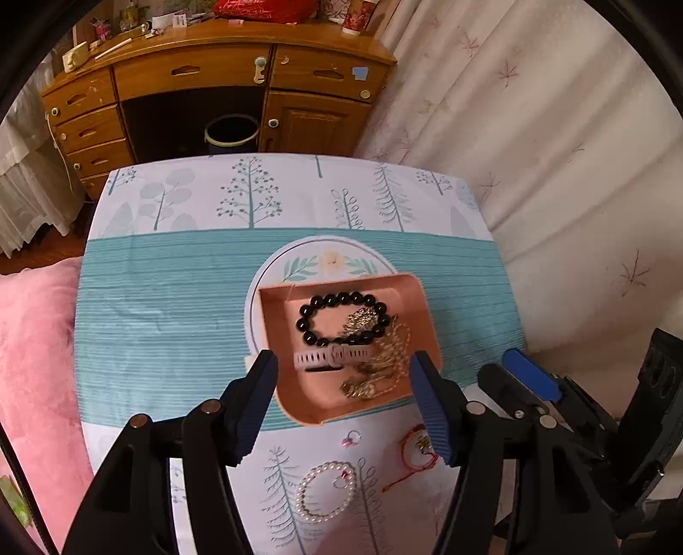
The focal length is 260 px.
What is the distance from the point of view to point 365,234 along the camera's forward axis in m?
0.349

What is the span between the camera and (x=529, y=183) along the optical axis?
34.3cm

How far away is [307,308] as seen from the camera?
27.7 cm

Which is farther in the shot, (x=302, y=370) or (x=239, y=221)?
(x=239, y=221)

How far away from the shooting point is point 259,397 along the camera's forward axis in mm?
89

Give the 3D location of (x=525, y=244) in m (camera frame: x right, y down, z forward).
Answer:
(0.330, -0.080, 0.379)

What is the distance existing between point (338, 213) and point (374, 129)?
1.913 ft

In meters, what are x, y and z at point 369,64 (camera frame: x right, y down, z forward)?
(0.086, -0.648, 0.547)

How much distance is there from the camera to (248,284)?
28.1 centimetres

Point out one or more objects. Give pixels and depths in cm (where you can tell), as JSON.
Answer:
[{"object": "pale watch strap", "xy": [324, 357], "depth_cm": 22.9}, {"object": "pearl bracelet", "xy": [327, 491]}, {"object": "black bead bracelet", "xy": [312, 305]}, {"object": "tree-print counter", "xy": [170, 315], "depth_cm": 24.1}, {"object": "wooden desk", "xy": [221, 77]}, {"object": "small ring", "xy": [350, 439]}]

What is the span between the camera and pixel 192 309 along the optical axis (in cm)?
25.2

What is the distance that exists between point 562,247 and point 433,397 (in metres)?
0.402

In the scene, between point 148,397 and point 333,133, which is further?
point 333,133

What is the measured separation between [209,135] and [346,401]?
110.6cm

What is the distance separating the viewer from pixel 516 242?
1.309ft

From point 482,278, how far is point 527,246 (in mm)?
112

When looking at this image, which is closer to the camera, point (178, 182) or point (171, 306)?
point (171, 306)

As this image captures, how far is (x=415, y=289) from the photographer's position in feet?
0.971
